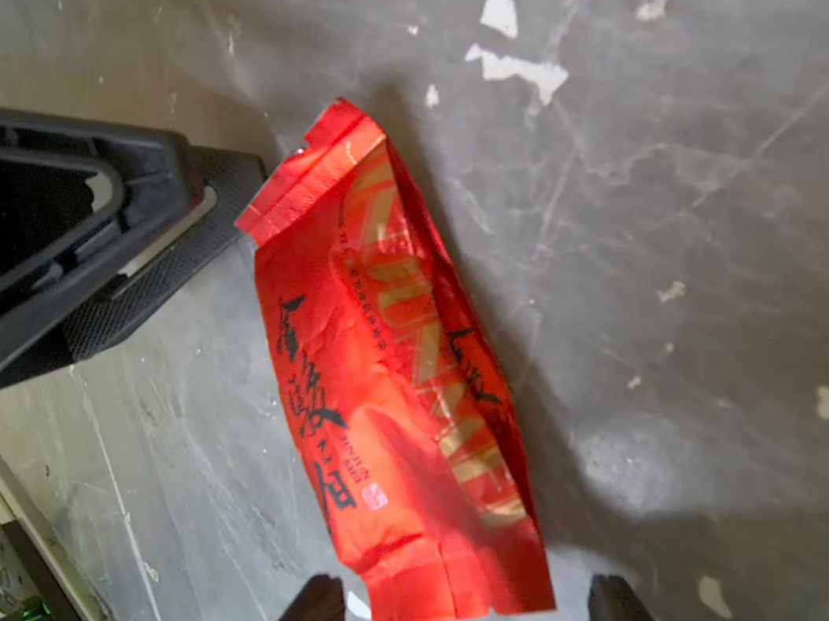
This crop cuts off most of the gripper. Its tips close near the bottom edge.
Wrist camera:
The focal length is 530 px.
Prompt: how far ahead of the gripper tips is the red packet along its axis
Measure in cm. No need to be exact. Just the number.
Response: 3

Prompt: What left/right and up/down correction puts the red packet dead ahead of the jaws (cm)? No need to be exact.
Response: 1 left, then 2 up

